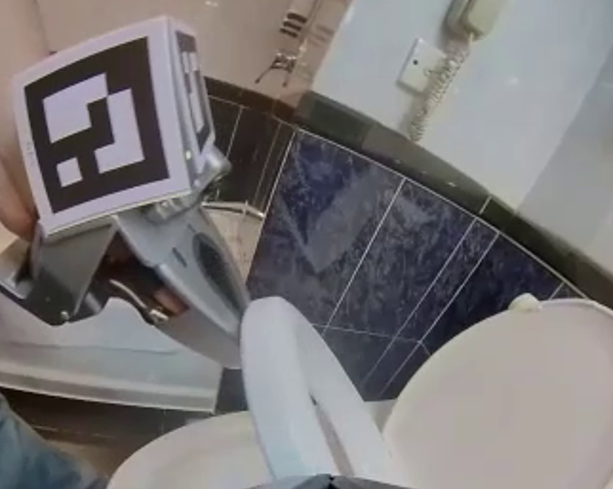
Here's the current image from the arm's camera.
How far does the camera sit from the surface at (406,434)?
429 mm
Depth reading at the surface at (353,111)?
505 mm
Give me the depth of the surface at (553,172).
580 mm
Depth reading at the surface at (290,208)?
568 mm
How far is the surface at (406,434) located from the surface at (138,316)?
662 mm
